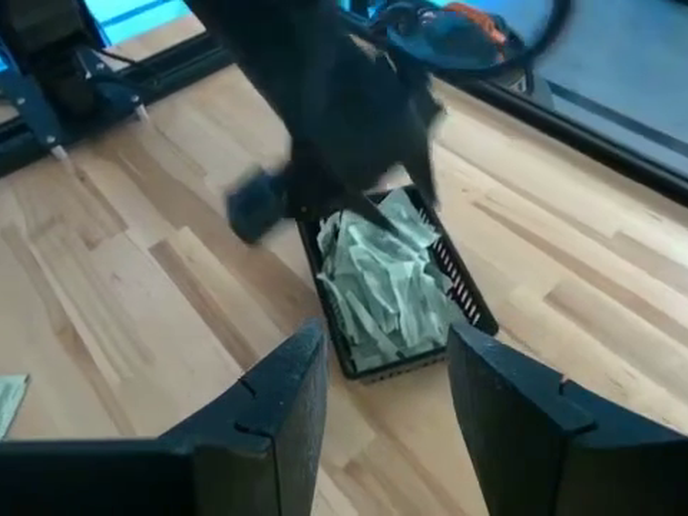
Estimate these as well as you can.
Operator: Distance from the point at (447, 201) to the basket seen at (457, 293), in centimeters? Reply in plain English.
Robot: Measured point to point, the basket seen at (457, 293) and the point at (447, 201) are 13.7 centimetres apart.
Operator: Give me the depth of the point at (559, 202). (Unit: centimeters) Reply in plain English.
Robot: Relative to the camera, the point at (559, 202) sits at a depth of 45.4 centimetres.
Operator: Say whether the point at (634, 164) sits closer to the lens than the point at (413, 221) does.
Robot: No.
